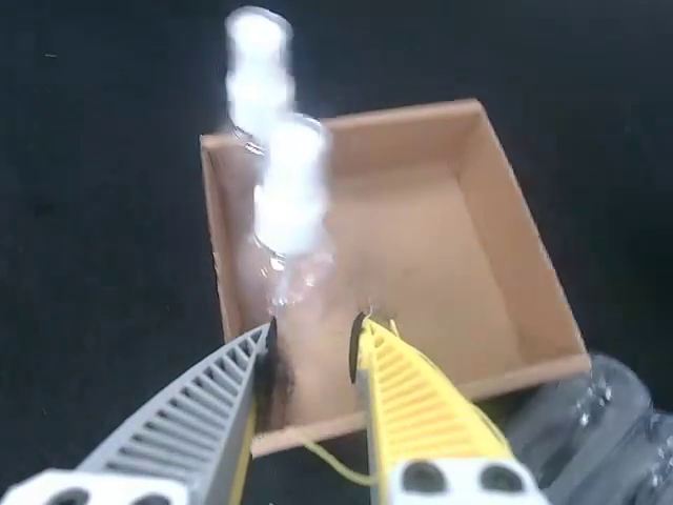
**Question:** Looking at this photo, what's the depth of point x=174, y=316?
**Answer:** 0.255 metres from the camera.

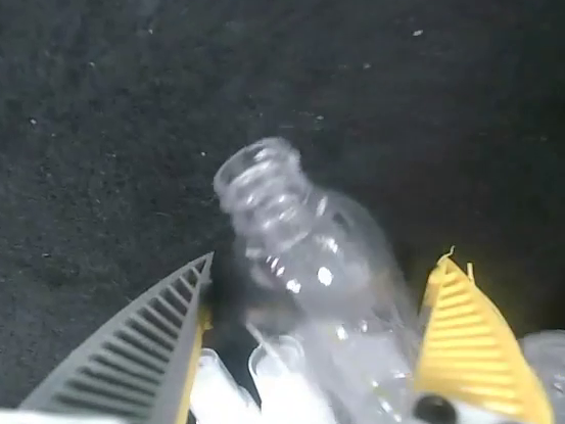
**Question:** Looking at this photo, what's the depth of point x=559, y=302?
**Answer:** 0.151 metres from the camera.

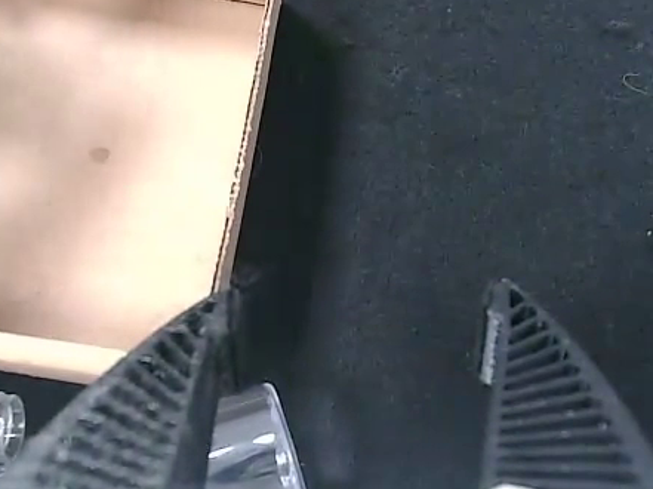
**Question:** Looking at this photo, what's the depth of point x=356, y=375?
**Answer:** 0.209 metres from the camera.

